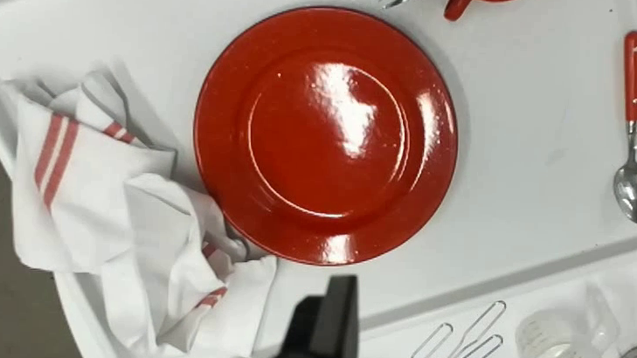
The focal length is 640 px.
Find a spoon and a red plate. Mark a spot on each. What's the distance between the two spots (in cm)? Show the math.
Spoon: at (633, 137), depth ≈ 64.7 cm
Red plate: at (324, 137), depth ≈ 63.9 cm
Gap across the image ≈ 31.0 cm
Depth gap = 64.7 - 63.9 = 0.8 cm
Total distance = √(gap across the image² + depth gap²) = √(31.0² + 0.8²) = 31.0 cm
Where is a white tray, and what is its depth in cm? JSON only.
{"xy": [549, 94], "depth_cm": 63.6}
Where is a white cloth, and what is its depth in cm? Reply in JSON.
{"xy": [86, 171], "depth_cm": 60.6}
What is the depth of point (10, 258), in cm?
144.3
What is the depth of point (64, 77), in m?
0.619
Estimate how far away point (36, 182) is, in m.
0.609
